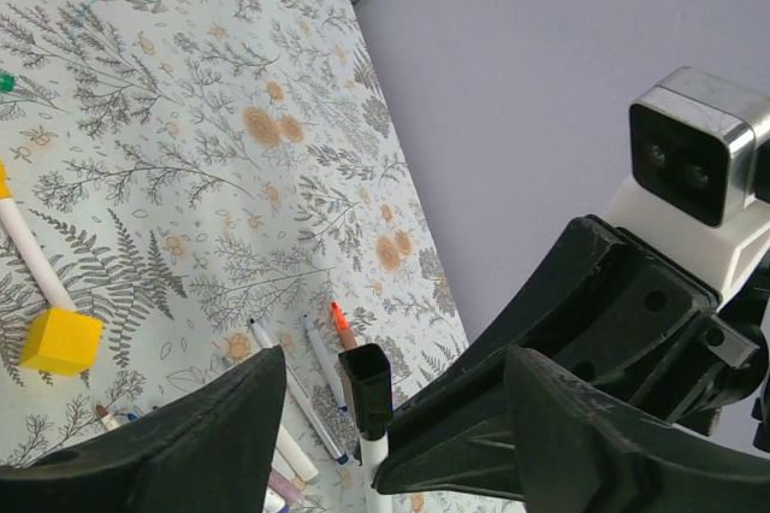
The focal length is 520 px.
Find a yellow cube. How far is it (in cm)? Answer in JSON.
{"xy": [64, 334], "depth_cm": 25.3}
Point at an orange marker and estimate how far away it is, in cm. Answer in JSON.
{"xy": [344, 330], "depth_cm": 45.5}
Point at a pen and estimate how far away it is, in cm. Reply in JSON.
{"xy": [306, 319], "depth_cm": 42.7}
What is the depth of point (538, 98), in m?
0.599
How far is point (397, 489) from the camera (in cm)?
17.7
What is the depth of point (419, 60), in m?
0.673
